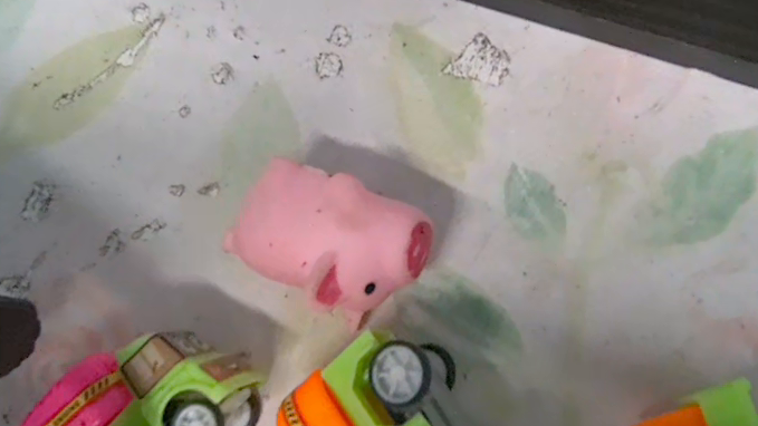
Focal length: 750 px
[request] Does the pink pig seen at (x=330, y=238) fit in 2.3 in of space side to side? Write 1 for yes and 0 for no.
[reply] 1
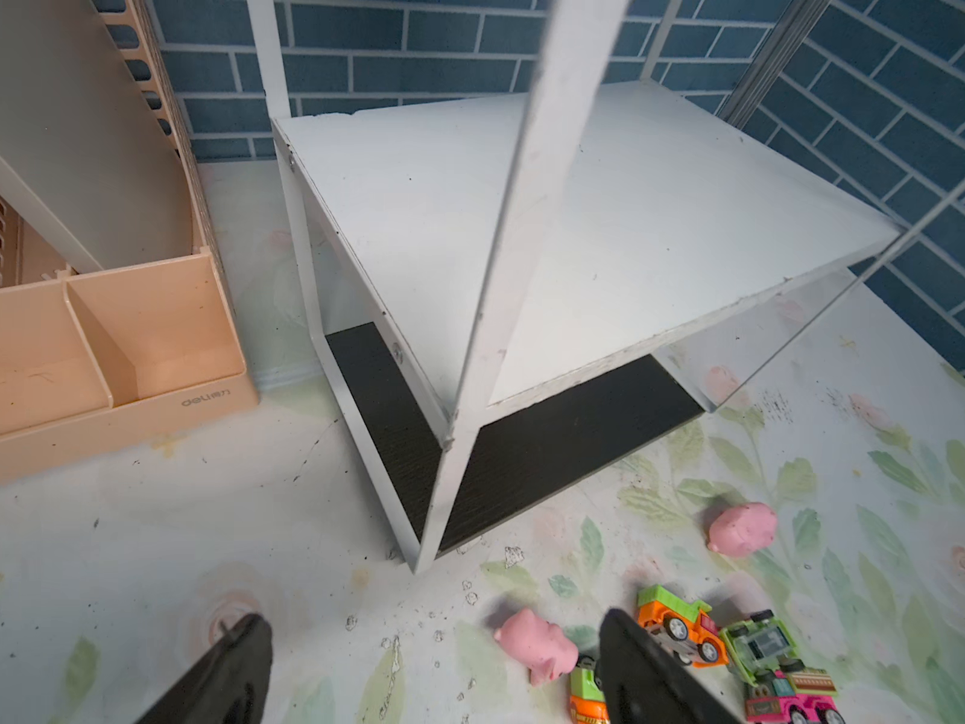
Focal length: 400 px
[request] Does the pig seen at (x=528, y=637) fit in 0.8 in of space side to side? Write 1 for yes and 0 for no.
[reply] 0
